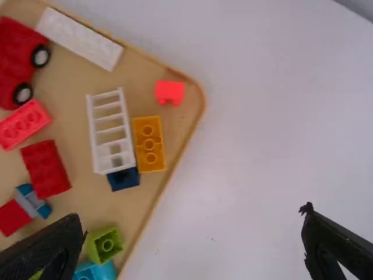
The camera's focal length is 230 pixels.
(1) Work out how far left or right the tan tray at x=76, y=136 is from the claw.
Solution: 14.4 centimeters to the left
(2) Say how far the tool tip is from the orange-yellow studded brick at x=150, y=144.
Solution: 18.2 centimeters
(3) lateral offset of the dark blue block at x=123, y=180 from the gripper fingers?
Solution: 7.7 centimeters to the left
(4) Tell me whether the jaws would still fall short of the dark blue block at x=123, y=180 once pushed 20 centimeters along their axis.
Solution: no
(5) Question for the scene: gripper goes 40 centimeters ahead in its facing direction — is the tan tray at x=76, y=136 still beyond it?
Solution: no
